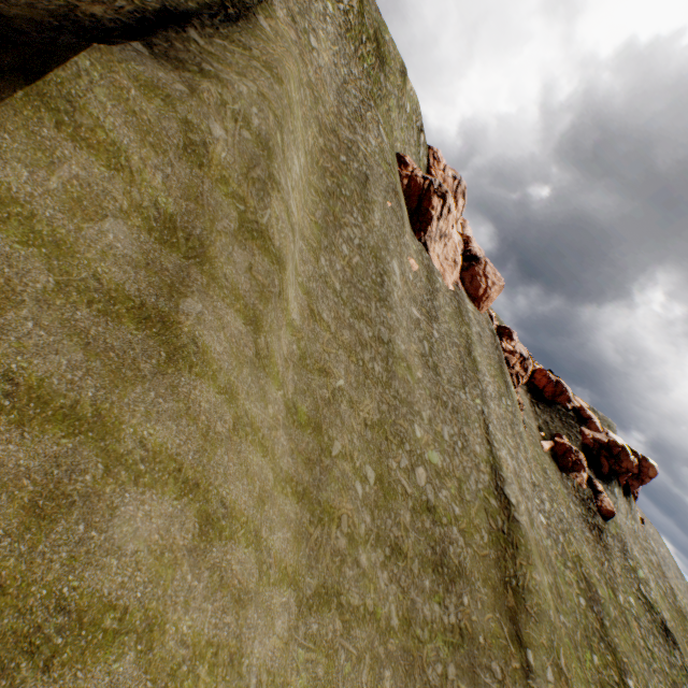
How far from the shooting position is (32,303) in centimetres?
791

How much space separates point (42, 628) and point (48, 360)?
5.21 metres

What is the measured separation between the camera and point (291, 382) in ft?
55.5

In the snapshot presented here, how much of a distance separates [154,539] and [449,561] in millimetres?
21119

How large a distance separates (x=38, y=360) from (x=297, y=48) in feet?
105

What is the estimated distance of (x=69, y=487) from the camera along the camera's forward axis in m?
7.27

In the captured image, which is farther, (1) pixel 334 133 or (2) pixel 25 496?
(1) pixel 334 133

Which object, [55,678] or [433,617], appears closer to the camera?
[55,678]

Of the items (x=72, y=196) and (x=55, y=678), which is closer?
(x=55, y=678)

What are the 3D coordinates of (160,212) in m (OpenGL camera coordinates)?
(-6.04, 4.34, -11.34)

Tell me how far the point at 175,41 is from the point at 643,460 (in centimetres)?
8776

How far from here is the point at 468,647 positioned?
67.9 feet

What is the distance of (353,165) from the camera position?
31797 mm

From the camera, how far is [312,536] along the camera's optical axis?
50.5ft

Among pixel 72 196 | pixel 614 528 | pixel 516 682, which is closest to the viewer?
pixel 72 196

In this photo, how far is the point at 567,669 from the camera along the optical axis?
27.0 m

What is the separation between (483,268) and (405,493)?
39.5 metres

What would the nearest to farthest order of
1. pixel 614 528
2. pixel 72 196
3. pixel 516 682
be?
1. pixel 72 196
2. pixel 516 682
3. pixel 614 528

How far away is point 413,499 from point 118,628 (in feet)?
61.6

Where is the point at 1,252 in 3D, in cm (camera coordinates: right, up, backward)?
(-767, 206, -770)

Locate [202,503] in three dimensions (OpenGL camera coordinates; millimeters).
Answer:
(-4058, -4583, -9875)

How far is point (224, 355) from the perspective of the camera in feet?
39.3

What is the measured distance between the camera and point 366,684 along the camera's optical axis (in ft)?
49.2
